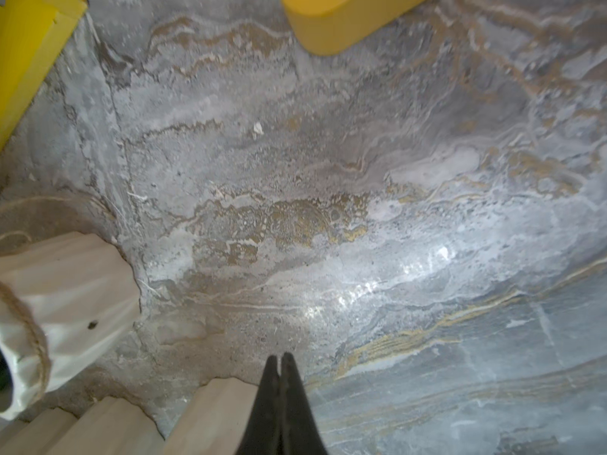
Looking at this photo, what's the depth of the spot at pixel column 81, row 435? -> 212 mm
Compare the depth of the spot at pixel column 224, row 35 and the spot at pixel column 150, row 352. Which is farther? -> the spot at pixel column 150, row 352
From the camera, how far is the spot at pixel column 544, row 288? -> 142 mm
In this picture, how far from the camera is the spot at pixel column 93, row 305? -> 164 mm
